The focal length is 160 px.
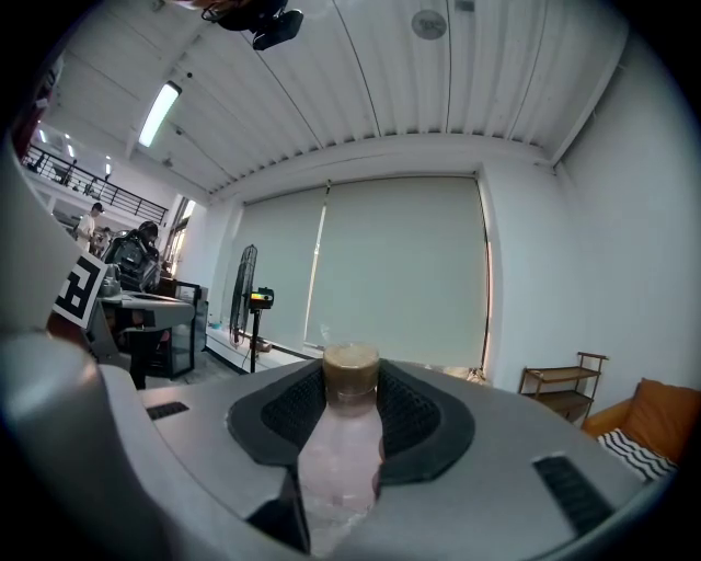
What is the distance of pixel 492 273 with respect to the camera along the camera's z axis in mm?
1226

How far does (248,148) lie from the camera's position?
167.2 cm

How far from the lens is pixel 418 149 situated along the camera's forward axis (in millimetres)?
1371

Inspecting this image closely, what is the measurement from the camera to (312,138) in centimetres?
160.0

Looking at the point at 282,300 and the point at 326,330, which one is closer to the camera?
the point at 326,330

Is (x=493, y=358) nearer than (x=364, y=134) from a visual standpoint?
Yes

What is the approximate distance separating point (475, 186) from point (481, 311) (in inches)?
51.33

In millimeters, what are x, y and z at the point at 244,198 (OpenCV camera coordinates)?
(-1938, -1408, 2442)

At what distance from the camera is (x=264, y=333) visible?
1.903m

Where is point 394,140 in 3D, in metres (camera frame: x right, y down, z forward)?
(0.439, -1.492, 1.458)

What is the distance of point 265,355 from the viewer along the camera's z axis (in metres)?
1.642

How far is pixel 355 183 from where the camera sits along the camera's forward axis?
6.048 feet

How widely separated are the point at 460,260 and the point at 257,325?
1.813 m

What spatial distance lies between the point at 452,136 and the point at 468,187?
58.3cm

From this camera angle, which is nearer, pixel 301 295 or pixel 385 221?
pixel 385 221

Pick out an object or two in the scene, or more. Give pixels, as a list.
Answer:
- container [345, 449]

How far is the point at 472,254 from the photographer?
1333mm

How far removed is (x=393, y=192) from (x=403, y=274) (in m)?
0.928
